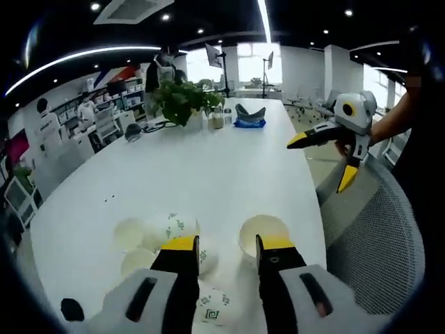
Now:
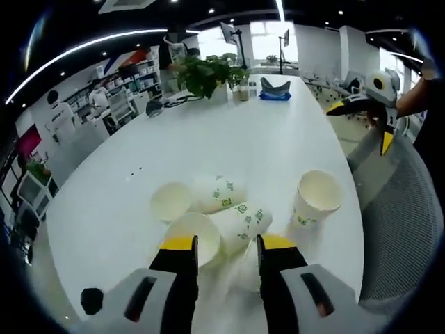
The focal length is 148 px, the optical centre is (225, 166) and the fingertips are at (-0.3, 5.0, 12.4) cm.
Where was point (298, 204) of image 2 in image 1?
[241, 248]
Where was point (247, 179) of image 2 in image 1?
[205, 216]
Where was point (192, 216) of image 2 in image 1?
[142, 252]
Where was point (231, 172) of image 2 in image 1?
[193, 209]
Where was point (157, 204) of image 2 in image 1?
[119, 236]
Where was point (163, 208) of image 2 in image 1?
[121, 241]
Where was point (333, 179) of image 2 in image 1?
[282, 223]
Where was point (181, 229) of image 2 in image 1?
[135, 262]
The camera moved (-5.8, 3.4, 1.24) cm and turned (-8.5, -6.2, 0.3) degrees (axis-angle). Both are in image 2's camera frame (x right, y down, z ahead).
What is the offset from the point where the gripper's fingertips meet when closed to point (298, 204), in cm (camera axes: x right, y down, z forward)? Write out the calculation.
Same point in image 1: (241, 248)
Lens distortion: too large to triangulate
Depth by eye ~ 18.3 cm
Right of the camera ~ 10.1 cm
Down from the camera ~ 5.3 cm
Offset = (right, down, depth) - fingertips = (10.1, 5.3, 18.3) - (-0.3, 5.0, 12.4) = (10.4, 0.3, 5.9) cm
Is that point where the fingertips would close? no
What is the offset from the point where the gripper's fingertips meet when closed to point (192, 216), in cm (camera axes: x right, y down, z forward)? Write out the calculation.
Same point in image 1: (142, 252)
Lens distortion: too large to triangulate
Depth by eye ~ 17.6 cm
Right of the camera ~ -4.2 cm
Down from the camera ~ 6.3 cm
Offset = (right, down, depth) - fingertips = (-4.2, 6.3, 17.6) - (-0.3, 5.0, 12.4) = (-3.9, 1.3, 5.2) cm
Is that point where the fingertips would close? no
